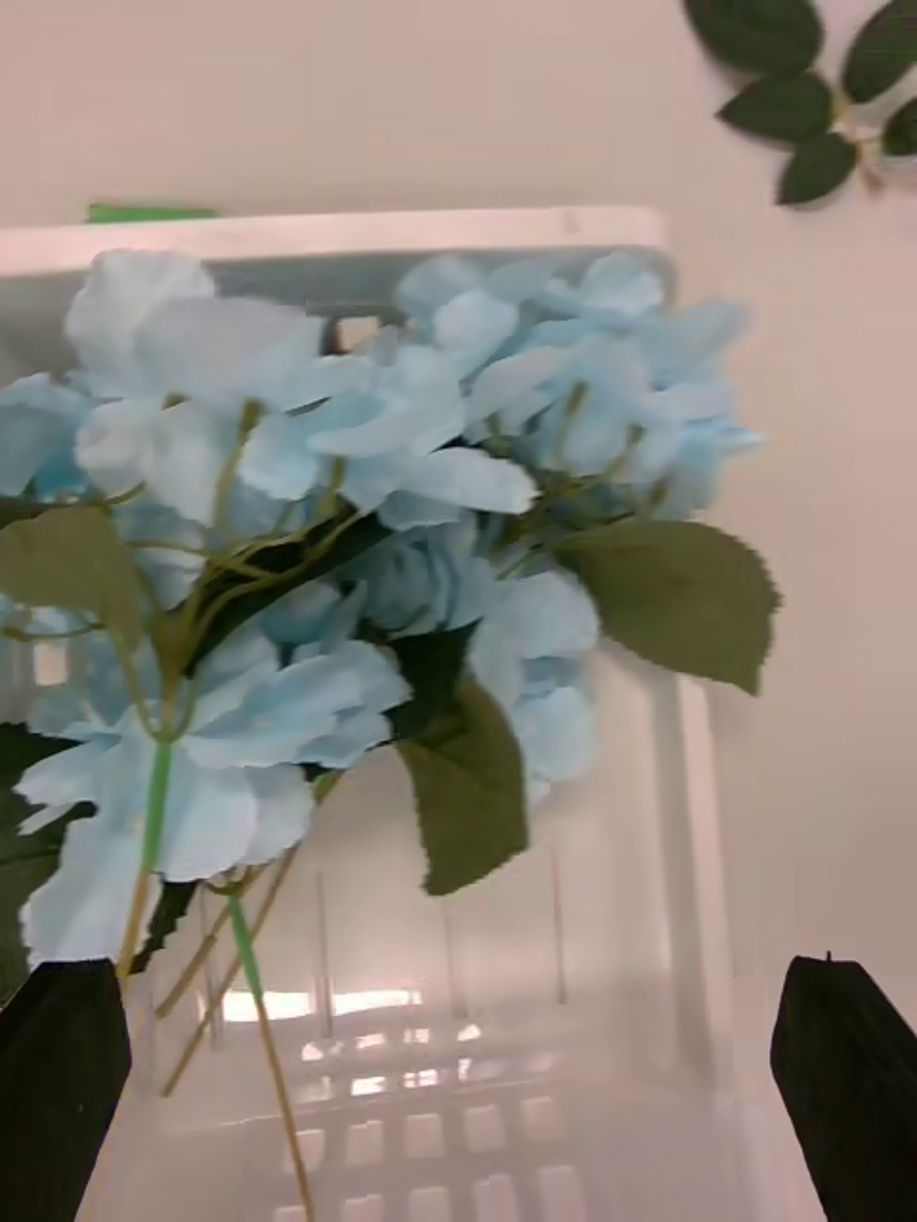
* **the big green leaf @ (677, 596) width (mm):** 81
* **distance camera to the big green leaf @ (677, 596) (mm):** 281
